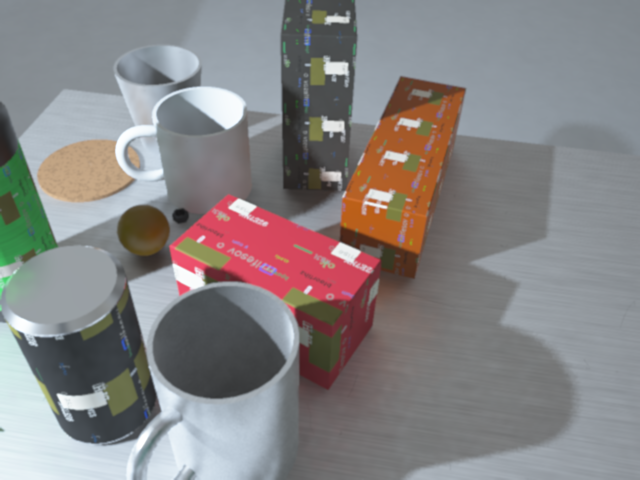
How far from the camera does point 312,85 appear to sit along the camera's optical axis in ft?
1.695

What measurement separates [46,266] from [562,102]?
2102mm

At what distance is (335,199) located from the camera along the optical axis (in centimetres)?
58.6

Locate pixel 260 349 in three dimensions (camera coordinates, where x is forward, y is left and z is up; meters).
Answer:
(0.390, 0.038, -0.069)

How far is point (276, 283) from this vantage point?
40.8 centimetres

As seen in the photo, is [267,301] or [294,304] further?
[294,304]

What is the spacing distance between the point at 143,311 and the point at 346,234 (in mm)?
172

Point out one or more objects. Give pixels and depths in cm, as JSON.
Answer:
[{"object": "box", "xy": [402, 175], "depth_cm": 50.1}]

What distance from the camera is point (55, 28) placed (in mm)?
2435

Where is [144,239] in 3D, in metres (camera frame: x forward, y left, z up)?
(0.498, 0.141, 0.000)

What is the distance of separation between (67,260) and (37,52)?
2.252 metres

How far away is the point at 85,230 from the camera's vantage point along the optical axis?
0.546m

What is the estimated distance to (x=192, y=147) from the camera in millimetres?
515

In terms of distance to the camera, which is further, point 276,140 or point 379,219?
point 276,140

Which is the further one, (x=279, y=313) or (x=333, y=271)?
(x=333, y=271)

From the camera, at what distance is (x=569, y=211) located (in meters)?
0.583

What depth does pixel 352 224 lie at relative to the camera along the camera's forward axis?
495 mm

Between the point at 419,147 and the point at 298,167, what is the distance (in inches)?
4.54
